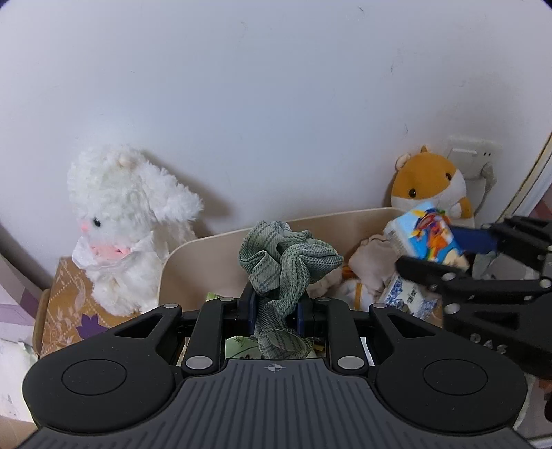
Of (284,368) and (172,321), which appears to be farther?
(172,321)

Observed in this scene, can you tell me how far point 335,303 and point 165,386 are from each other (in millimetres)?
79

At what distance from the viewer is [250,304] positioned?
102 mm

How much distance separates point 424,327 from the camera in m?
0.06

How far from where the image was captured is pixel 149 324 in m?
0.08

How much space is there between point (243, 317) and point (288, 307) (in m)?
0.03

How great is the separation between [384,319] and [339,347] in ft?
0.09

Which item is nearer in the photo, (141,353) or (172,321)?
(141,353)

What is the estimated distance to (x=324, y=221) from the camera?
0.681ft

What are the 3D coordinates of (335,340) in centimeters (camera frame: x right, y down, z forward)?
(2.2, 3.8, 6.5)

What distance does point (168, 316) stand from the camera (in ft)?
0.26

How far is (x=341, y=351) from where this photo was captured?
59mm

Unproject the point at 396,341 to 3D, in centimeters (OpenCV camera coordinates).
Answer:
(4.5, 4.0, 5.9)

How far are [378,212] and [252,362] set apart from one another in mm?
201

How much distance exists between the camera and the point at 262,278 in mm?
113

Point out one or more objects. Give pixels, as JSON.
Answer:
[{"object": "green cloth", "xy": [286, 263]}, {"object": "beige bin", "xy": [207, 249]}]

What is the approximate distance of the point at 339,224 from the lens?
21.1cm
